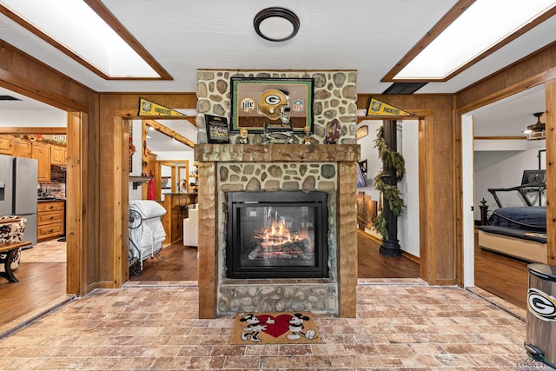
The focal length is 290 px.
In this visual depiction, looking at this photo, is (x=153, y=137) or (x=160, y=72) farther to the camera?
(x=153, y=137)

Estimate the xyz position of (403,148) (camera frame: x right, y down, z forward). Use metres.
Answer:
(2.23, -0.66, 5.14)

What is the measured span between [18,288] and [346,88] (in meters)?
4.42

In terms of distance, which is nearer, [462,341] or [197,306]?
[462,341]

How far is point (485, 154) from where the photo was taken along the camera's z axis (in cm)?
887

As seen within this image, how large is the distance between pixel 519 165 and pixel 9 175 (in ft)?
41.3

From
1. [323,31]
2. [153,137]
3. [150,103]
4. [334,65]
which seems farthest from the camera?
[153,137]

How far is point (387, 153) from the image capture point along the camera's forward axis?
507 cm

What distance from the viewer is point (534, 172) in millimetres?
6688

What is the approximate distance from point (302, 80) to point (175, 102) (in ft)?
5.22

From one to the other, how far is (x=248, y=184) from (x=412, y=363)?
1965mm

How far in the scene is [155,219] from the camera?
462 cm

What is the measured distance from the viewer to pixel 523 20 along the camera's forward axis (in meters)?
2.08

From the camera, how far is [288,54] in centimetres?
254

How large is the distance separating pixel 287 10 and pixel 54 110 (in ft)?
15.0

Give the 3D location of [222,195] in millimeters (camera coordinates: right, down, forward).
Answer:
(-551, 95, 2883)

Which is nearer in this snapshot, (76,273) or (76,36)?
(76,36)

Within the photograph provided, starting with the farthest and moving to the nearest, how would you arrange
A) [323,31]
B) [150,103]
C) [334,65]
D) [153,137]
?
[153,137] → [150,103] → [334,65] → [323,31]

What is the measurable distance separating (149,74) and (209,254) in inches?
75.6

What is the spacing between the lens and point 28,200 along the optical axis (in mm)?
6008

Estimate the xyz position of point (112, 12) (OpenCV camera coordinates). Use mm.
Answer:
(-1105, -1154, 1928)

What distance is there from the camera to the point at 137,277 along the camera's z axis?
12.7ft

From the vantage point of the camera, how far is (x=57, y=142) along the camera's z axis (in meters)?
7.20
